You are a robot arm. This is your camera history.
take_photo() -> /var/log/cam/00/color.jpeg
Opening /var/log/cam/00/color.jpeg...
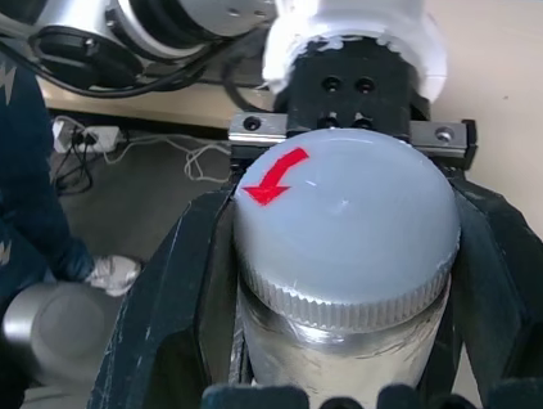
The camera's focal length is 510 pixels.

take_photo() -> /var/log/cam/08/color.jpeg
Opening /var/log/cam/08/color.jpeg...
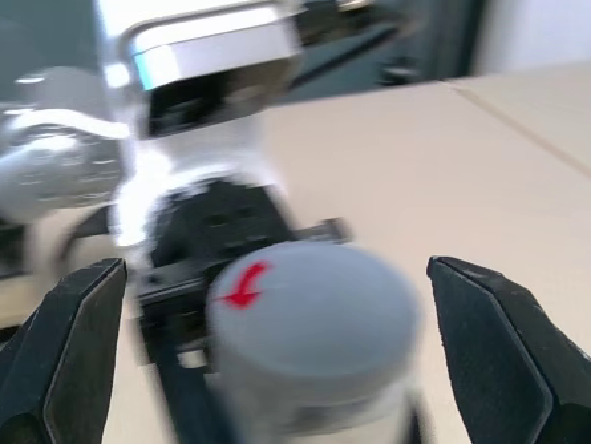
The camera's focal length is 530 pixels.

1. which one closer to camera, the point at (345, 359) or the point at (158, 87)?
the point at (345, 359)
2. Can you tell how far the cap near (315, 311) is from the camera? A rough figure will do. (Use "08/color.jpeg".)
about 12 cm
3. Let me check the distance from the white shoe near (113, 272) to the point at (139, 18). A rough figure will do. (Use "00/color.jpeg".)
about 103 cm
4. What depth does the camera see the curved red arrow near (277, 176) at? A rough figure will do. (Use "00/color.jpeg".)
about 12 cm
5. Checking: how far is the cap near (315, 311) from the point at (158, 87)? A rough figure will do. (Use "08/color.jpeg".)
about 8 cm
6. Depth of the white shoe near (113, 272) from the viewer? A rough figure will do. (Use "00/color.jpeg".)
about 123 cm
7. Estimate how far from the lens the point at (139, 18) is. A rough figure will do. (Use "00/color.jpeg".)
about 29 cm
